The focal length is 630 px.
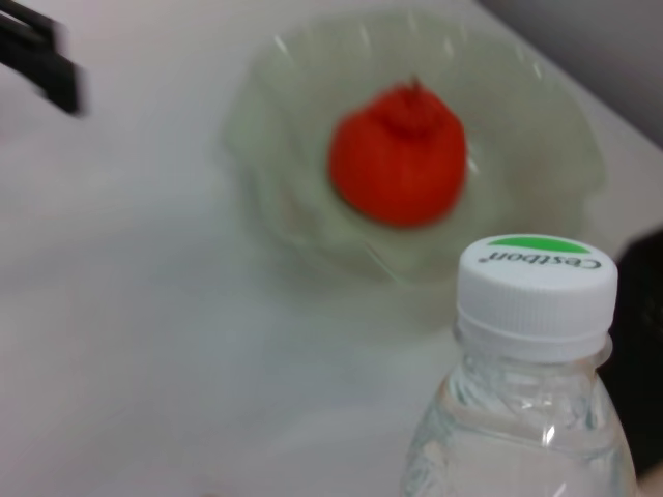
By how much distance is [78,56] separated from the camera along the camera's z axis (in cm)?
45.5

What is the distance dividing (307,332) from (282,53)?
17.7 cm

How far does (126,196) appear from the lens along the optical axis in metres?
0.388

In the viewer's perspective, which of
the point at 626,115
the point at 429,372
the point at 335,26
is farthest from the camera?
the point at 626,115

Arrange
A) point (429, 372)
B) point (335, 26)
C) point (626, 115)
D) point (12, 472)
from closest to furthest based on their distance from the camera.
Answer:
point (12, 472) < point (429, 372) < point (335, 26) < point (626, 115)

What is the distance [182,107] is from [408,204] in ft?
0.590

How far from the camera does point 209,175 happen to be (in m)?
0.404

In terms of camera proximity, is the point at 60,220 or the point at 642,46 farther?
the point at 642,46

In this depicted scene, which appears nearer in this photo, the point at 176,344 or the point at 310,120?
the point at 176,344

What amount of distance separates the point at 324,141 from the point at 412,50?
0.283 ft

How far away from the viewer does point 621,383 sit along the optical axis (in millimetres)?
291

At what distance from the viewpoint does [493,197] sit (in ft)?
1.330

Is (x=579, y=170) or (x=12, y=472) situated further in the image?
(x=579, y=170)

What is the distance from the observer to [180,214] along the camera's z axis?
0.384 m

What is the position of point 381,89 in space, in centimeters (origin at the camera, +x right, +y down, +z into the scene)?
(3.0, -11.1, 43.5)

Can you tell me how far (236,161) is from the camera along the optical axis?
413 mm

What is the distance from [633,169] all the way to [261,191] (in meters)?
0.265

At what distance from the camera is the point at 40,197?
38.1 centimetres

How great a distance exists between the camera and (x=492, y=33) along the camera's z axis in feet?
1.676

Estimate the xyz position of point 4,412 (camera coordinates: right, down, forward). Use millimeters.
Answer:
(-161, 79, 306)

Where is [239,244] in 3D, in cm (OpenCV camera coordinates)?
(-5.9, -0.3, 37.5)

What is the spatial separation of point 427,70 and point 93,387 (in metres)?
0.288

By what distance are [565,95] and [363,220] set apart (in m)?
0.147
